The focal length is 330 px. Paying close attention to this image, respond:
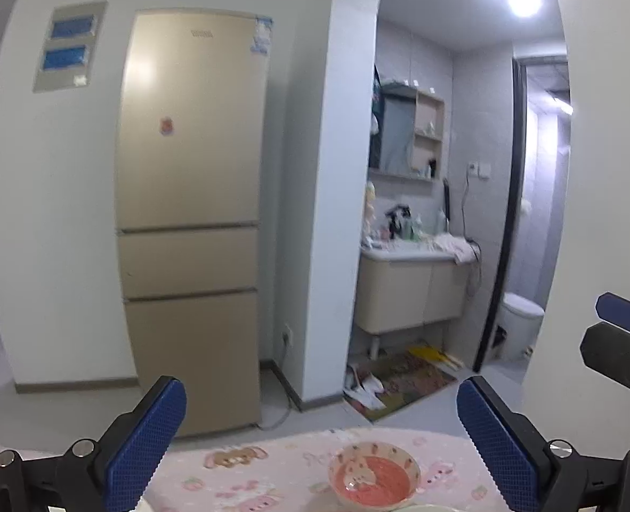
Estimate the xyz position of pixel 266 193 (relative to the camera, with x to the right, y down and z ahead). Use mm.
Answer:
(-257, -334, 1718)

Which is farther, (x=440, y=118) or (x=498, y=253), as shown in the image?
(x=440, y=118)

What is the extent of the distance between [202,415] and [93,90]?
1.629m

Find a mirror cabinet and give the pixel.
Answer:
[408,135]

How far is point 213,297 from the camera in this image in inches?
46.07

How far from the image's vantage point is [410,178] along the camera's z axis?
1.987 meters

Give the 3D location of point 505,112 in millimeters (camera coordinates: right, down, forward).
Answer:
(1200, -945, 1693)

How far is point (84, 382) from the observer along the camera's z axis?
57.00 inches

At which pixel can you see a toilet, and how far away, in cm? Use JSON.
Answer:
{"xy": [521, 324], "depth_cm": 206.8}

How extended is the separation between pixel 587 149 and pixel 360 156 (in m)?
1.048

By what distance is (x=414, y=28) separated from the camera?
1.773 m

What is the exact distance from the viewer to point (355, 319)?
1717mm

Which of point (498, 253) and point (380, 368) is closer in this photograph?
point (498, 253)

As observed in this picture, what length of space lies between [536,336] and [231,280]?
92.22 inches

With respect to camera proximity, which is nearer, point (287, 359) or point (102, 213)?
point (102, 213)

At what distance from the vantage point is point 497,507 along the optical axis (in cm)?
31.6

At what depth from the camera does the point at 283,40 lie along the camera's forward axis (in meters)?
1.521

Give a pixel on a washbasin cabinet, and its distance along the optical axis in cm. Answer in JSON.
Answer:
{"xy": [411, 286], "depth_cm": 167.1}

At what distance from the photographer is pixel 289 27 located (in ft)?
4.958

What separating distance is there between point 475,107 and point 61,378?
3139 mm
